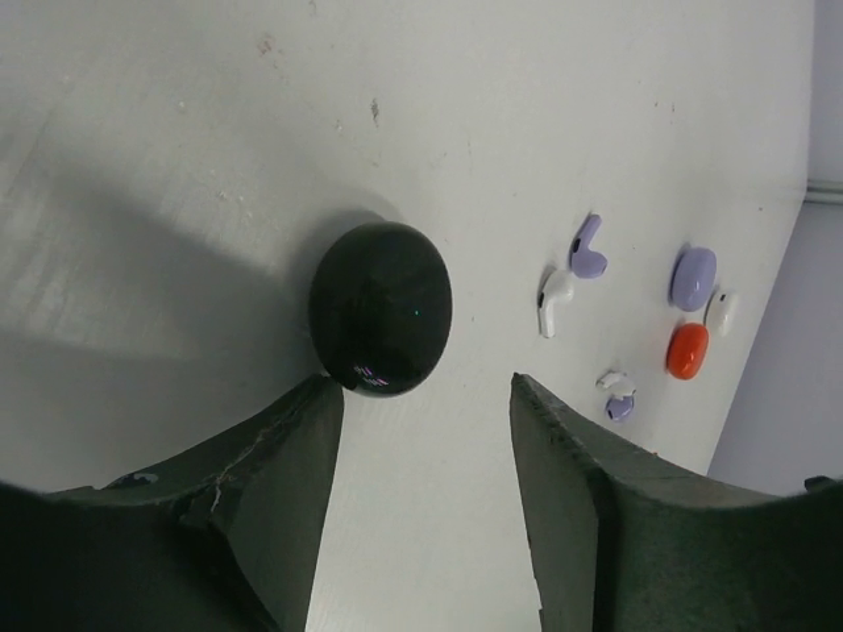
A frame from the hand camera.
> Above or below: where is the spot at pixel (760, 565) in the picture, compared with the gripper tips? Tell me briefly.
The spot at pixel (760, 565) appears below the gripper tips in the picture.
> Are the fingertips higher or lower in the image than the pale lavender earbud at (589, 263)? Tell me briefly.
The fingertips are lower in the image.
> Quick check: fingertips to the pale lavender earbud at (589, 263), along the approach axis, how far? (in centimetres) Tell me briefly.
Roughly 9.7 cm ahead of the tips.
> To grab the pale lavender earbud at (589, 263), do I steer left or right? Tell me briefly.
Going by the photo, right.
